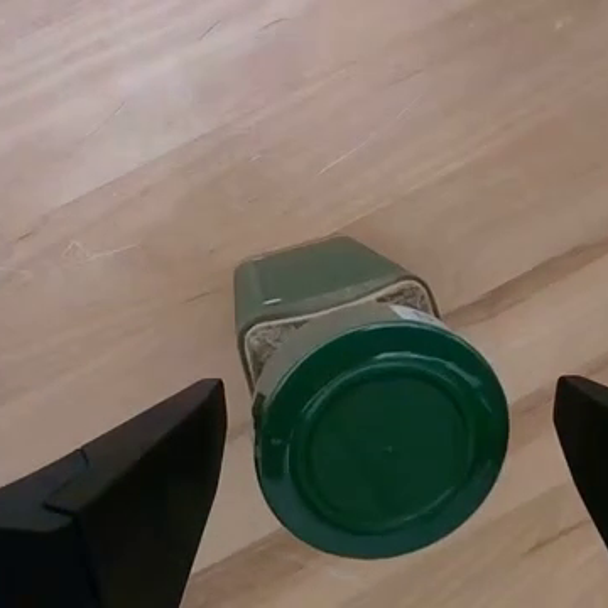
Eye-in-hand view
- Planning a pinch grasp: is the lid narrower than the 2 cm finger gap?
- no
